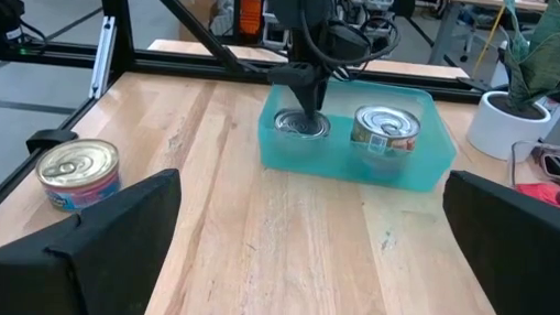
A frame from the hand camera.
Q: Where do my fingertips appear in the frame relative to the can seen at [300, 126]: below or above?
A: The fingertips appear below the can seen at [300, 126] in the frame.
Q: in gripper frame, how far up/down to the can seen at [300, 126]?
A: The gripper should go 11.7 centimeters down.
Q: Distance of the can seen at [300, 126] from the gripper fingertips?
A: It measures 37.0 centimeters.
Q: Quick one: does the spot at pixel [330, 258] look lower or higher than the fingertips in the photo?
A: The spot at pixel [330, 258] is lower in the photo.
